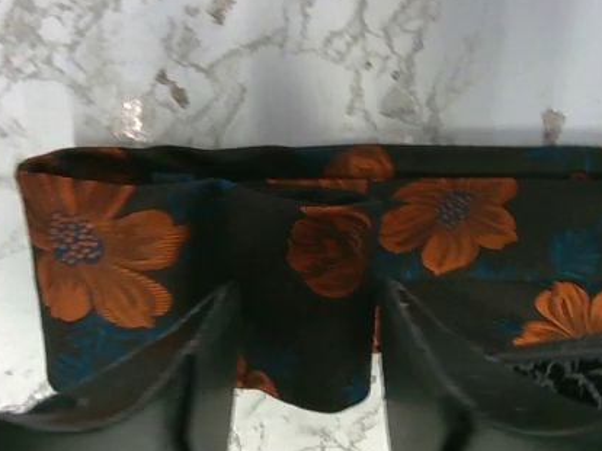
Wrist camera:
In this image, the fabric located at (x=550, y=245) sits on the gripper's right.
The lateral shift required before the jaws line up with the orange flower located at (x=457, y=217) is 4.6 cm to the right.
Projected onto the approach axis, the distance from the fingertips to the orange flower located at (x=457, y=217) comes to 3.3 cm.
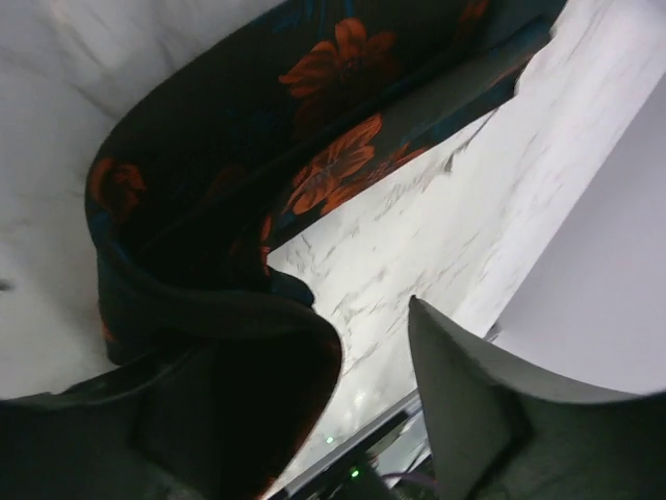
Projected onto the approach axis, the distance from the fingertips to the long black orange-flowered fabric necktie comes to 2.1 cm.
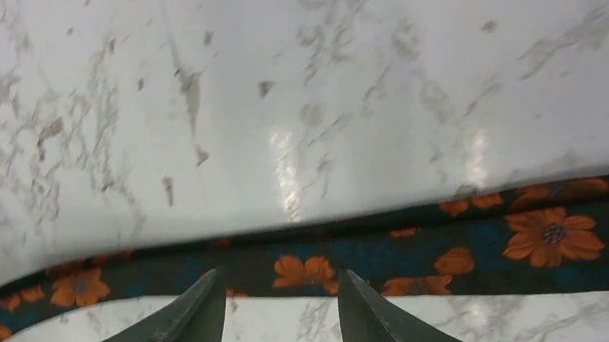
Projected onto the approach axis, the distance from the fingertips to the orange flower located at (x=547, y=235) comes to 4.5 cm.
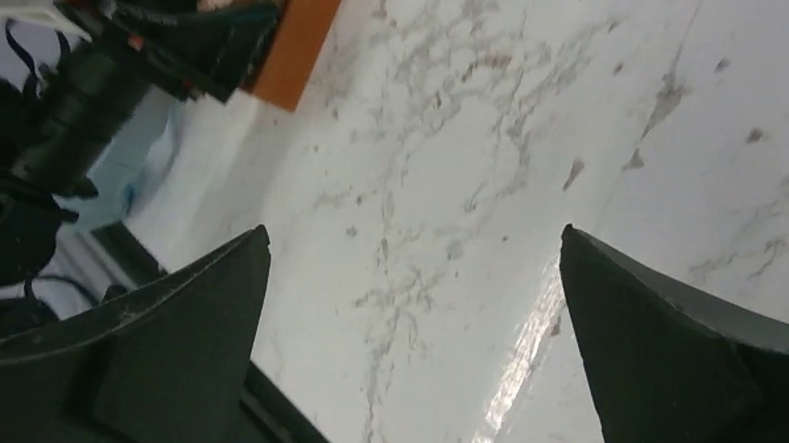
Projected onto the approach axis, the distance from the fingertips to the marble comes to 19.3 cm.
